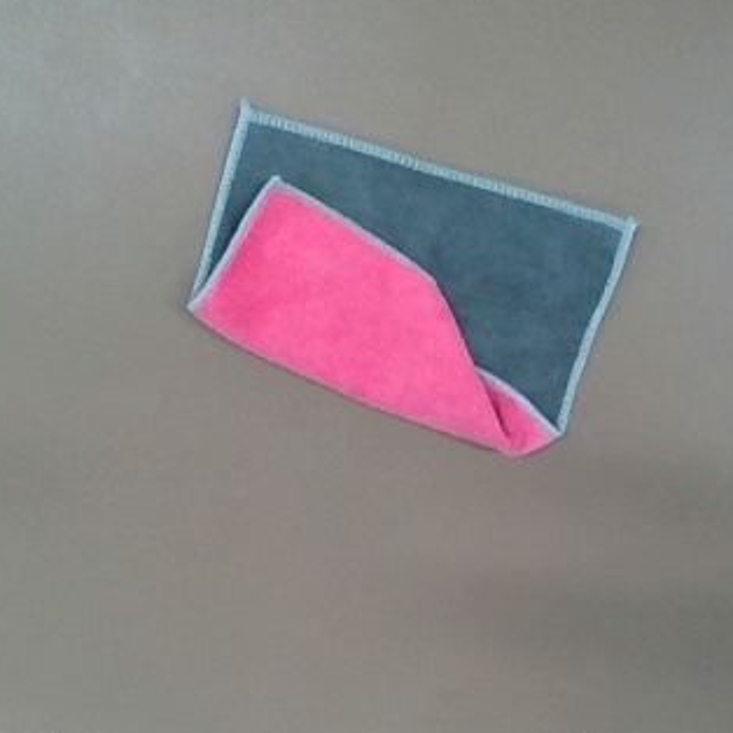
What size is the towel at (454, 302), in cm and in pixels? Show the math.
Real size: about 24.2 cm
Opposite edges: (210, 228), (592, 344)
Size in pixels = sqrt((592 - 210)^2 + (344 - 228)^2) = 399 px
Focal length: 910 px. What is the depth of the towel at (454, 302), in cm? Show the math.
Depth = focal length * real size / size in pixels = 910 * 24.2 / 399 = 55.2 cm
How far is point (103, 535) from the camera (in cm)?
58.7
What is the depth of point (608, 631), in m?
0.60
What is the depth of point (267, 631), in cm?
60.0
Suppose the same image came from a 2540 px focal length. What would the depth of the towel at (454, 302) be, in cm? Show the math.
Depth = focal length * real size / size in pixels = 2540 * 24.2 / 399 = 154.1 cm
